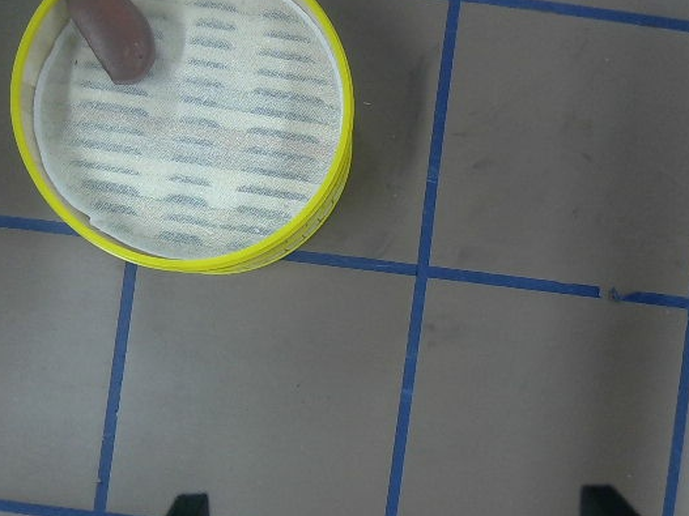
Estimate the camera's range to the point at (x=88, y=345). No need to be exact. 50 centimeters
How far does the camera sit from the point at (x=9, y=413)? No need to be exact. 50 centimeters
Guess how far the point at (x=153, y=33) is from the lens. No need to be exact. 43 centimeters
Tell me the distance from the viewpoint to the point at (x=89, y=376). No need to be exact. 50 centimeters
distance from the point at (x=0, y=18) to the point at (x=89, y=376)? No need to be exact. 31 centimeters
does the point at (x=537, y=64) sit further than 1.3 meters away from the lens nope
